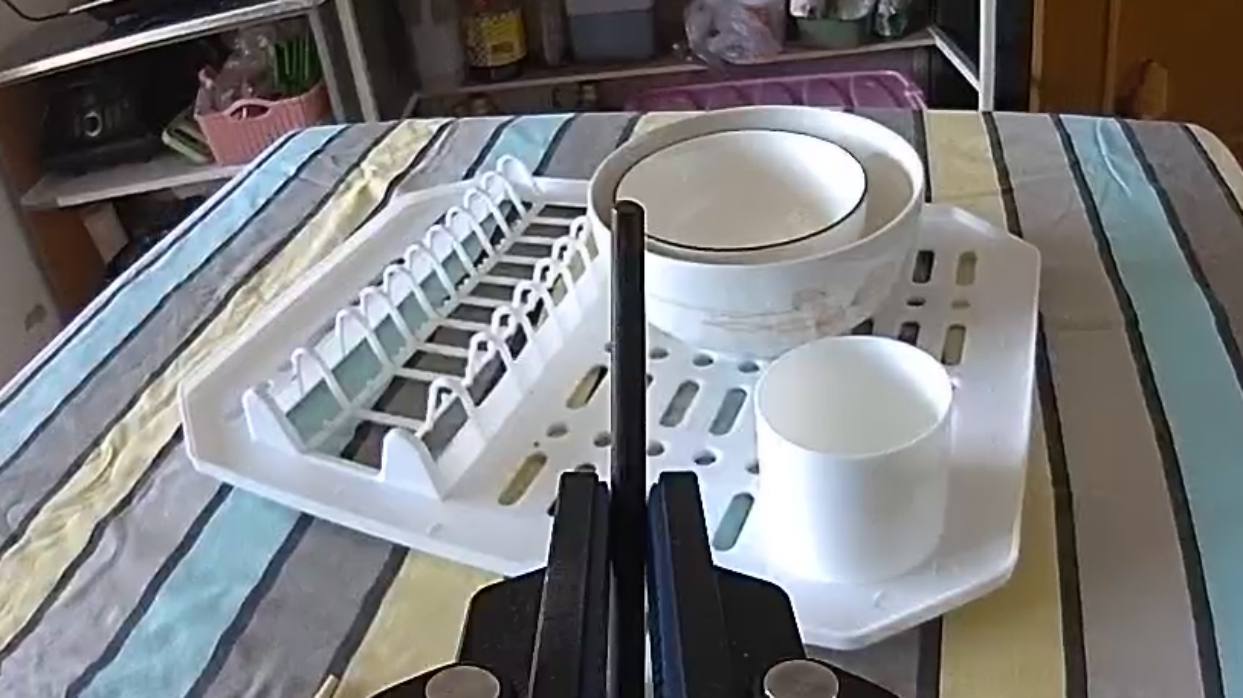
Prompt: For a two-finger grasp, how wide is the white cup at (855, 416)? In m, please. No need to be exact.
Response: approx. 0.06 m

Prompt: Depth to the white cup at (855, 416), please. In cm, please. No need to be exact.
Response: approx. 32 cm

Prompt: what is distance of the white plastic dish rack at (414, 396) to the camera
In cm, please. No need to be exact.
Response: approx. 44 cm

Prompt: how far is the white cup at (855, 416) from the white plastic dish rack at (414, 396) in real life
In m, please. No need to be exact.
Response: approx. 0.22 m

